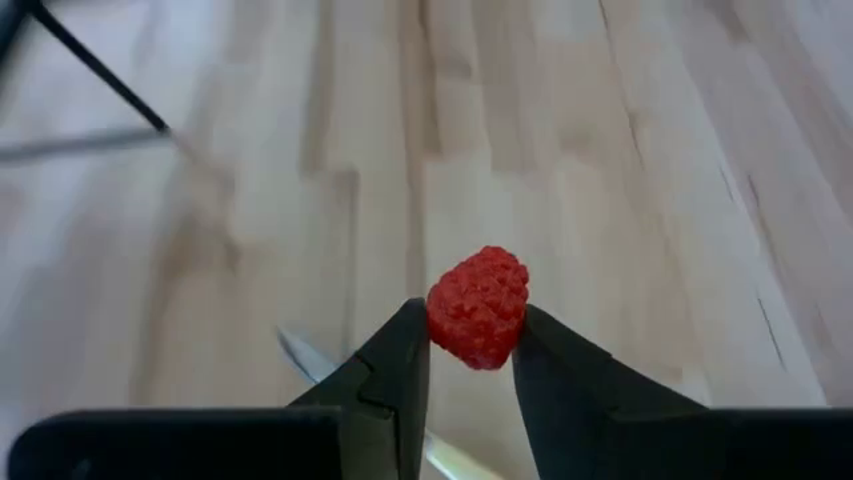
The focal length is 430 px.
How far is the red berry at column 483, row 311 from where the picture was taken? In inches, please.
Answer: 3.7 in
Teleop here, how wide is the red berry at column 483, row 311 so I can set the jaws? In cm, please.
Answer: 2.1 cm
